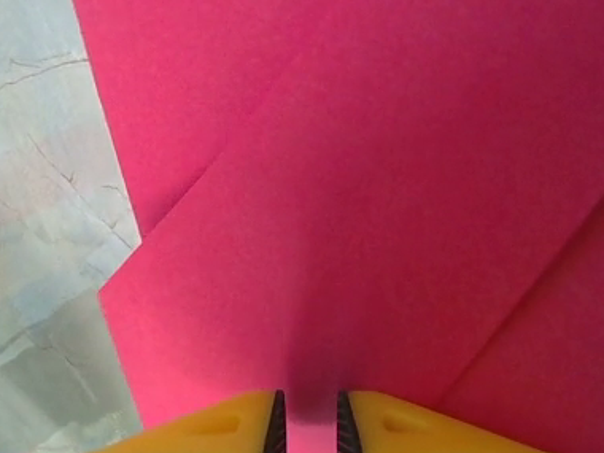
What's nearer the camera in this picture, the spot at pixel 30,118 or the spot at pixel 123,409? The spot at pixel 30,118.
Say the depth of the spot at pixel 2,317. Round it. Approximately 22 cm.
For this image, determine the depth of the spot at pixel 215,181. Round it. Approximately 9 cm.
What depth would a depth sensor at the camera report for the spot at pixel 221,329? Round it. Approximately 10 cm.
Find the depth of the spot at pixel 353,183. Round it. Approximately 7 cm.
